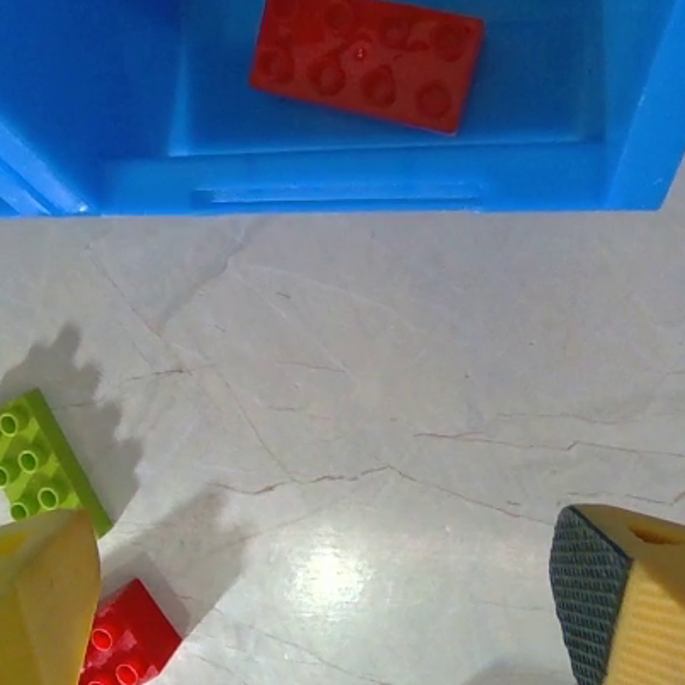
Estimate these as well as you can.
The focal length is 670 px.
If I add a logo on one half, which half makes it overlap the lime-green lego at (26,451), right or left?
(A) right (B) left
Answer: B
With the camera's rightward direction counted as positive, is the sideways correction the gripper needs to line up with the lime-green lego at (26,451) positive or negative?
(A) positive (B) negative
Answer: B
